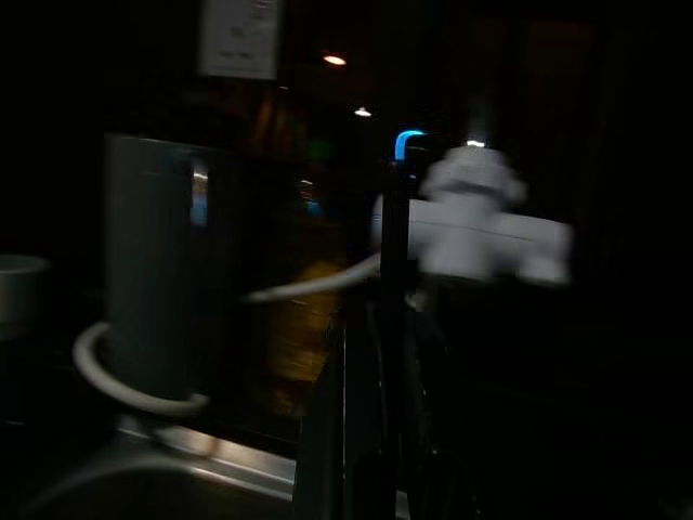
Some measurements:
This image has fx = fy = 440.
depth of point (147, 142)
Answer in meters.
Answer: 0.335
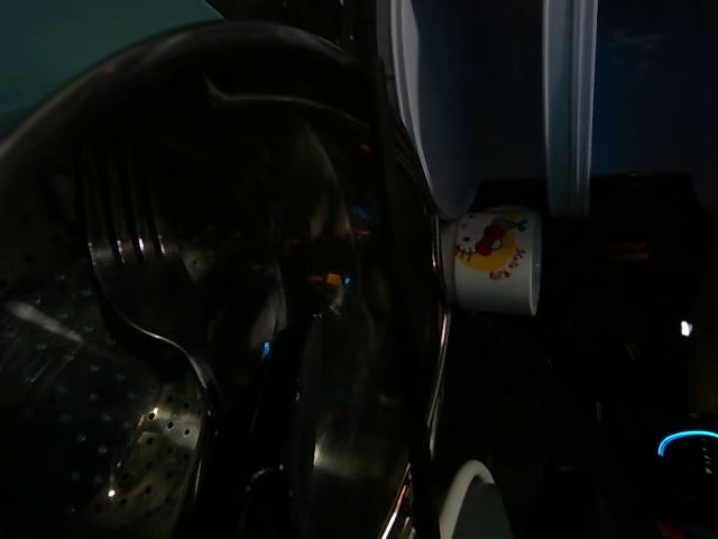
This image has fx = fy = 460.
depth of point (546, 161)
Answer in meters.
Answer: 0.275
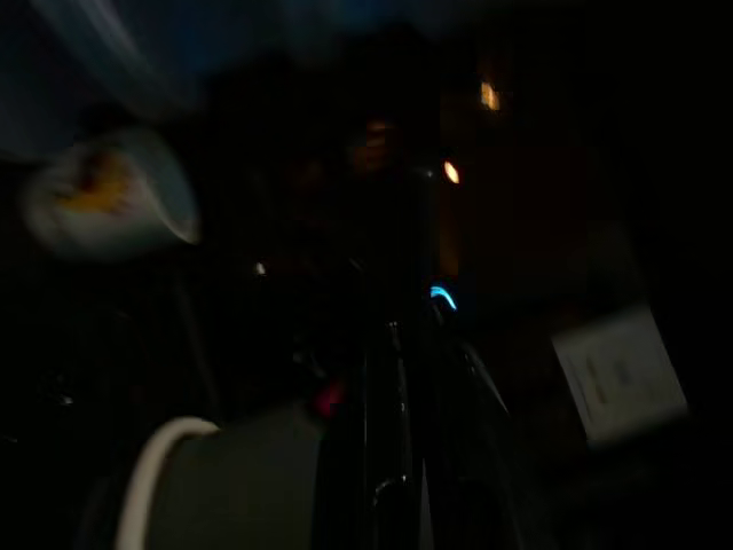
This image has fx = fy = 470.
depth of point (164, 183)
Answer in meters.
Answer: 0.339
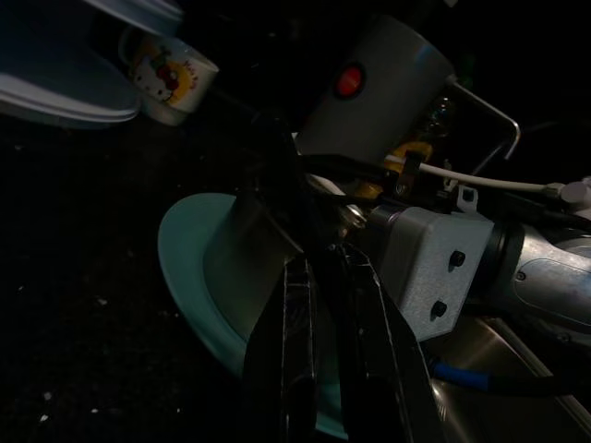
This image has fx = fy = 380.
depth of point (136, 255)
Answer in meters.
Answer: 0.224
